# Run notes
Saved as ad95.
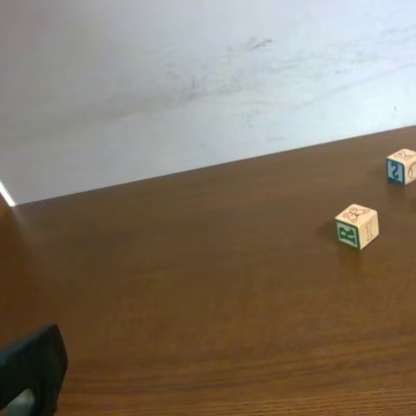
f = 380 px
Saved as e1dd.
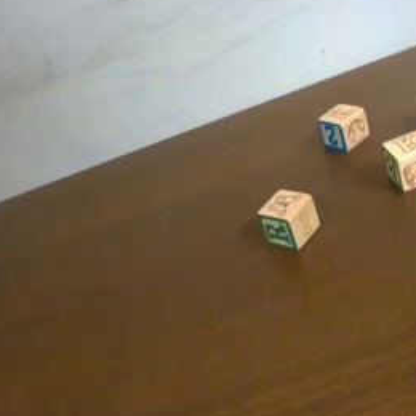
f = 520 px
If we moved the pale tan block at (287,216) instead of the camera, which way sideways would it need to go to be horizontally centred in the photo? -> Left
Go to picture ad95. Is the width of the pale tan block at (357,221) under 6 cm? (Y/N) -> Y
